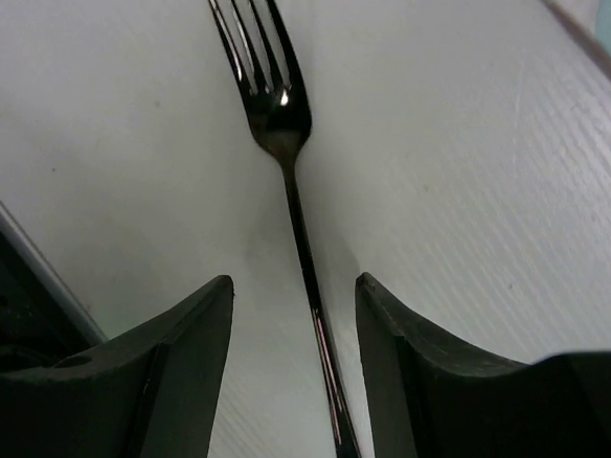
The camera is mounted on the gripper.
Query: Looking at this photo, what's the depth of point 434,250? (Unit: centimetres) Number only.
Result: 14.2
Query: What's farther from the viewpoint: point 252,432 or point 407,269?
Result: point 252,432
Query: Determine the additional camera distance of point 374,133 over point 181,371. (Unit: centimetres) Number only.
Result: 5.0
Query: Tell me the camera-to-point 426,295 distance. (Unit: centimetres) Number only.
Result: 14.7
